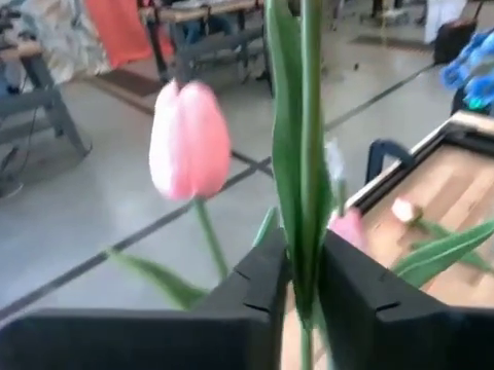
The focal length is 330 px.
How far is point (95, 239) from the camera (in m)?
1.972
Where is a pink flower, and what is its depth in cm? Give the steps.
Position in the image: (190, 142)
Endpoints: (150, 139), (228, 139)
Span in the image = 228 - 150 = 78 px
Real span ≈ 3.0 cm
Depth = focal length * real span / span in the image = 330 * 3.0 / 78 = 12.7 cm
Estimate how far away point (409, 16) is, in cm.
522.1
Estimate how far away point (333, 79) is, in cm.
387.4
